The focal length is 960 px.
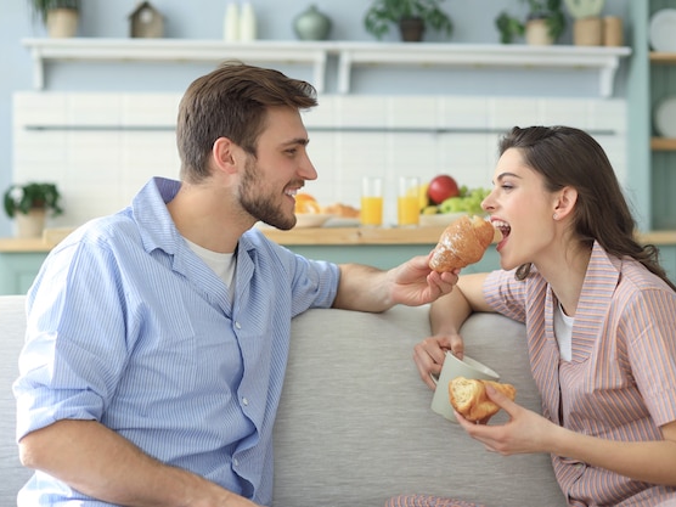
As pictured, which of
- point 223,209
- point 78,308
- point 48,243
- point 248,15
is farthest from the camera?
point 248,15

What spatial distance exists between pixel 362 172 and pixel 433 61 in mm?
769

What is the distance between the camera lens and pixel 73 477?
161 centimetres

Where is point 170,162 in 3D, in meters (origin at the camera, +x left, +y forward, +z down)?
(0.98, 5.61, -0.53)

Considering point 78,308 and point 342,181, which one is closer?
point 78,308

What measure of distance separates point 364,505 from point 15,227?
13.3 feet

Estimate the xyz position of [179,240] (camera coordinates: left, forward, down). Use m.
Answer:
(0.31, 1.89, -0.03)

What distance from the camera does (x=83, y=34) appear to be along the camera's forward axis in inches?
220

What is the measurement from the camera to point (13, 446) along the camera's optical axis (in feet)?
6.42

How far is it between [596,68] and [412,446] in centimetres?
433

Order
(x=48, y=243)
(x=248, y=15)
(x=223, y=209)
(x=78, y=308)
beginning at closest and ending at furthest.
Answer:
(x=78, y=308)
(x=223, y=209)
(x=48, y=243)
(x=248, y=15)

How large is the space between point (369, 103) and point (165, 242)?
3.99 m

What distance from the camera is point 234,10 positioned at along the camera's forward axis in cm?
547

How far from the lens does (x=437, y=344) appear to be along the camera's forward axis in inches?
81.7

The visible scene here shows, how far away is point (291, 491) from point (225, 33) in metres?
3.95

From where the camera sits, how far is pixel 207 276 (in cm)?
190

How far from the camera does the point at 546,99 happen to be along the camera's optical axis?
230 inches

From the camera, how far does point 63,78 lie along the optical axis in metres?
5.57

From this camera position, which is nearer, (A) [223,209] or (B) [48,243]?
(A) [223,209]

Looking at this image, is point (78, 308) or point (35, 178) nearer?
point (78, 308)

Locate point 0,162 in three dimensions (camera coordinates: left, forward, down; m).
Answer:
(1.95, 5.55, -0.53)

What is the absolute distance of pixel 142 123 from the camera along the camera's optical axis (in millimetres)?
5585

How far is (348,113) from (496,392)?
4.13 metres
